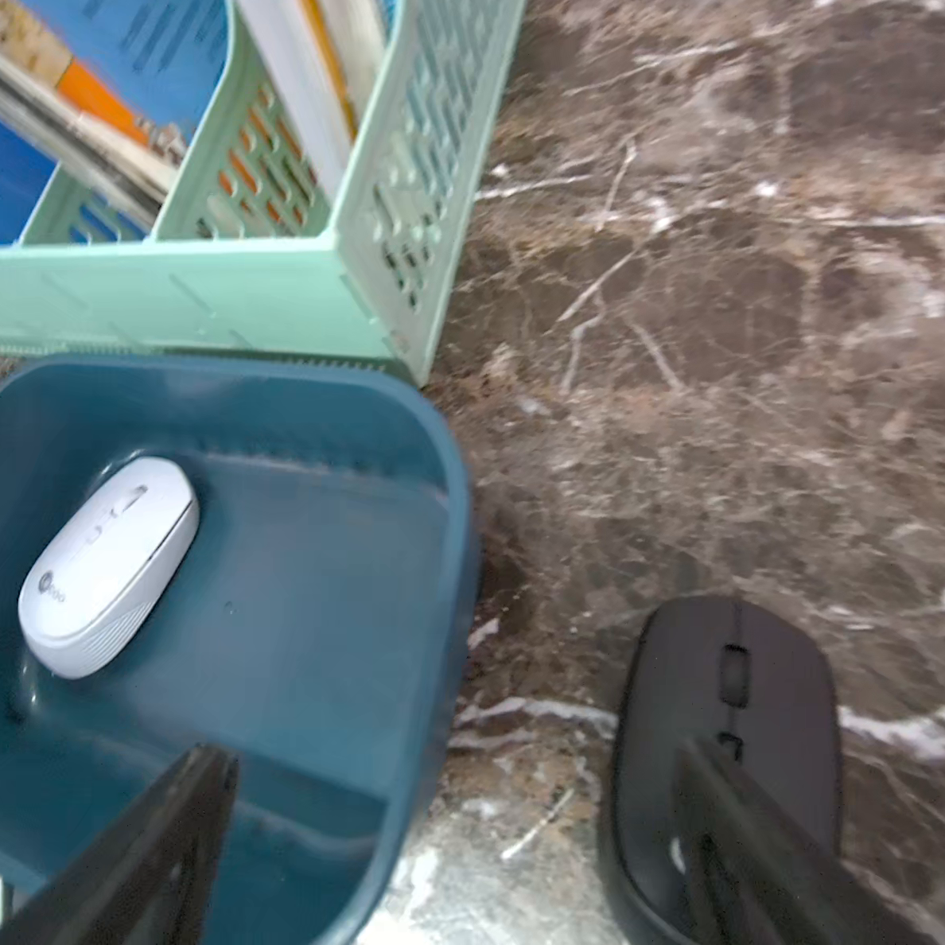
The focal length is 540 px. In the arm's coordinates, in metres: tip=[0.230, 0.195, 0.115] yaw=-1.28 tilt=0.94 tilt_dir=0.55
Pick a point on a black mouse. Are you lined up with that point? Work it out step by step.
Black mouse: pixel (732, 681)
Where the gripper would land if lowered vertically: (543, 757)
Offset right in the picture ≈ 0.059 m
Offset up in the picture ≈ 0.020 m
Picture right, in the arm's axes = (cos(yaw), sin(yaw)) = (cos(-1.28), sin(-1.28)) = (0.287, -0.958)
Picture up, in the arm's axes = (-sin(yaw), cos(yaw)) = (0.958, 0.287)
Move = offset right × picture right + offset up × picture up = 0.059 × (0.287, -0.958) + 0.020 × (0.958, 0.287) = (0.036, -0.051) m
New position = tip + move = (0.230, 0.195) + (0.036, -0.051) = (0.266, 0.144) m
Length of the move = √(0.036² + (-0.051)²) = 0.062 m
Lined up (within 0.02 m)? 0.062 ≥ 0.02, so no
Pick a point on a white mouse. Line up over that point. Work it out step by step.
White mouse: pixel (95, 581)
Where the gripper would land if lowered vertically: (543, 757)
Offset right in the picture ≈ -0.186 m
Offset up in the picture ≈ 0.061 m
Picture right, in the arm's axes = (cos(yaw), sin(yaw)) = (cos(-1.28), sin(-1.28)) = (0.287, -0.958)
Picture up, in the arm's axes = (-sin(yaw), cos(yaw)) = (0.958, 0.287)
Move = offset right × picture right + offset up × picture up = -0.186 × (0.287, -0.958) + 0.061 × (0.958, 0.287) = (0.005, 0.196) m
New position = tip + move = (0.230, 0.195) + (0.005, 0.196) = (0.235, 0.391) m
Length of the move = √(0.005² + 0.196²) = 0.196 m
Lined up to begin with (within 0.02 m)? 0.196 ≥ 0.02, so no
